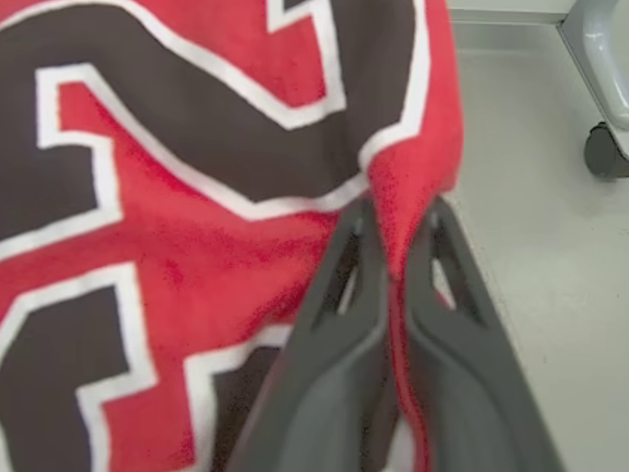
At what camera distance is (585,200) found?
0.688 meters

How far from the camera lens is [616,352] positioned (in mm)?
605

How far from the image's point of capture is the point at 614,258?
2.152ft

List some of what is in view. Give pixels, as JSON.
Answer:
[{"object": "small wheel", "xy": [607, 149]}]

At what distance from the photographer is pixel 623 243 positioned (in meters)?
0.666
